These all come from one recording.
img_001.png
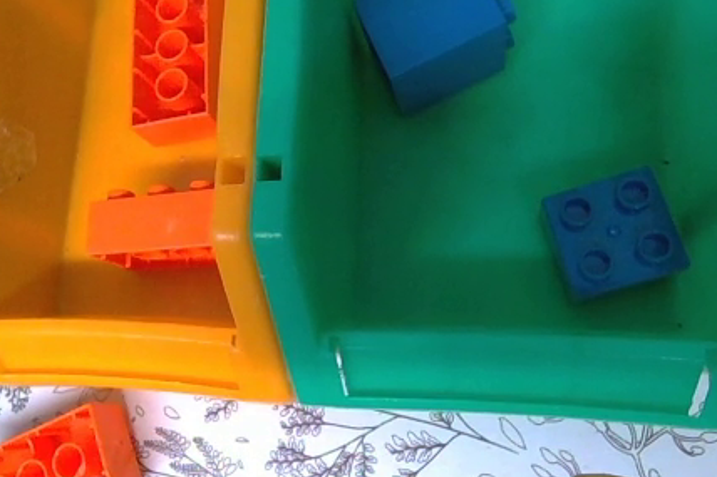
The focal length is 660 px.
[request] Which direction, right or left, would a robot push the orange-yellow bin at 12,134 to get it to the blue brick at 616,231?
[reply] right
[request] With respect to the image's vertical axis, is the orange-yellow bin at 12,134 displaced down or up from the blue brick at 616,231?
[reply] up
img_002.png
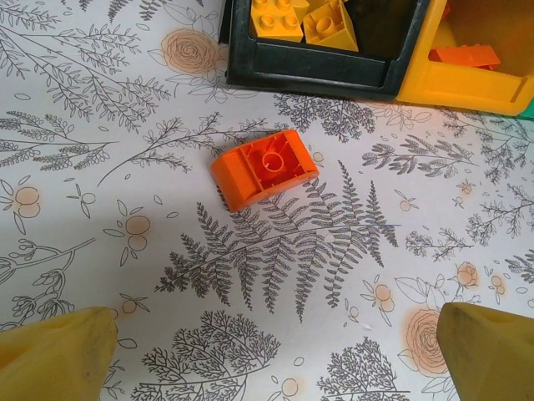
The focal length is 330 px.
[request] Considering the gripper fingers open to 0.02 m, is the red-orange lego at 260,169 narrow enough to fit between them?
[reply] No
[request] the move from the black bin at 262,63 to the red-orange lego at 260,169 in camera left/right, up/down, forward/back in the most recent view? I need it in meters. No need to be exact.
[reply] left by 0.00, down by 0.06, back by 0.00
